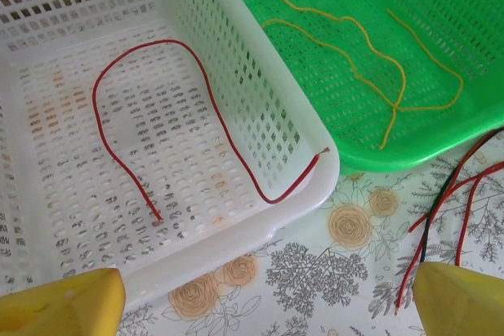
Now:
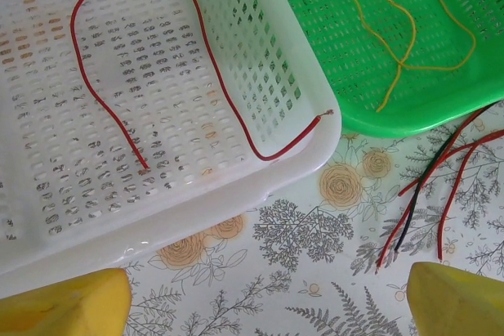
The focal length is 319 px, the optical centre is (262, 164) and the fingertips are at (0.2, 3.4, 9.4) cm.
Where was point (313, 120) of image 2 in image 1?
[312, 159]
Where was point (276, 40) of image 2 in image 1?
[274, 92]
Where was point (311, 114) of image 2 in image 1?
[311, 154]
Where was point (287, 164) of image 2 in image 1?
[292, 202]
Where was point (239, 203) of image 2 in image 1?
[248, 241]
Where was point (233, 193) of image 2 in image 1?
[241, 231]
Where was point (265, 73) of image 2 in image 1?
[267, 123]
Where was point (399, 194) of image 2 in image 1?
[410, 231]
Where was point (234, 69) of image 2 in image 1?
[238, 123]
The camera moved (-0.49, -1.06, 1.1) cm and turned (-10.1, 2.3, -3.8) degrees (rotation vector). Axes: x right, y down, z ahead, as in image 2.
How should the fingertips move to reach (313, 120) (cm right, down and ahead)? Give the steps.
Match in image 1: (312, 159)
Lens distortion: small
Without the rotation = (312, 159) rotated by (10.1, -2.3, 3.8) degrees = (302, 105)
Disparity in y = 105 − 120 = -15 px
Pixels from centre = 105 − 164 = -59 px
Depth = (focal length × move down − pixels from centre × move ahead) ÷ disparity = (319 × (-1.06) − (-59) × 1.1) ÷ (-15) = (-338.14 − (-64.9)) ÷ (-15) = -273.24 ÷ (-15) = 18.2 cm
Right of the camera = (x − centre x) × depth ÷ focal length = (313 − 262) × 18.2 ÷ 319 = 2.9 cm
Down from the camera = (y − centre y) × depth ÷ focal length = (120 − 164) × 18.2 ÷ 319 = -2.5 cm
From the fingertips = (right, down, depth) − fingertips = (2.9, -2.5, 18.2) − (0.2, 3.4, 9.4) = (2.7, -5.9, 8.8) cm
Between the fingers? no
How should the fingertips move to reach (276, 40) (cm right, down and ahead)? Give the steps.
Match in image 1: (274, 92)
Lens distortion: small
Without the rotation = (274, 92) rotated by (10.1, -2.3, 3.8) degrees = (268, 31)
Disparity in y = 31 − 40 = -9 px, too small to triangulate
Estimated depth ≈ 20.8 cm
Right of the camera = (x − centre x) × depth ÷ focal length = (276 − 262) × 20.8 ÷ 319 = 0.9 cm
Down from the camera = (y − centre y) × depth ÷ focal length = (40 − 164) × 20.8 ÷ 319 = -8.1 cm
From the fingertips = (right, down, depth) − fingertips = (0.9, -8.1, 20.8) − (0.2, 3.4, 9.4) = (0.7, -11.5, 11.4) cm
Between the fingers? no
